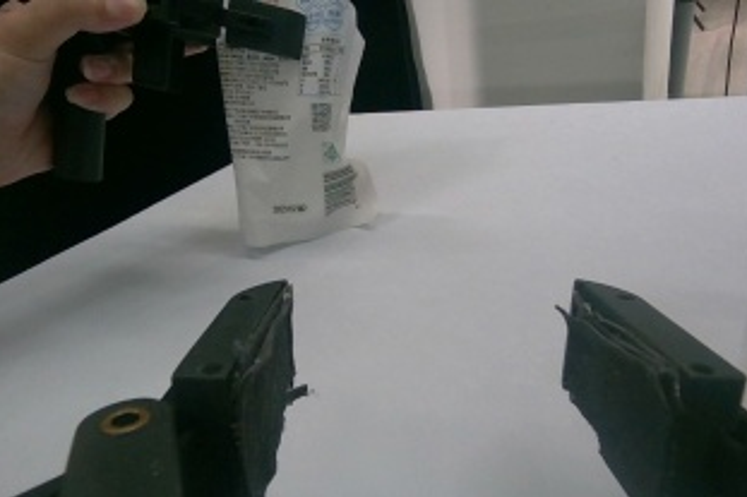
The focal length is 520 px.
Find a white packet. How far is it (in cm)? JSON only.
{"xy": [306, 195], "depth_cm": 31.7}
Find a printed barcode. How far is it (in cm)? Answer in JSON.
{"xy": [320, 106], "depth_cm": 29.8}
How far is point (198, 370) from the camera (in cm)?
7.0
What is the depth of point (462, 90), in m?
1.77
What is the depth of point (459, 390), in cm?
19.8
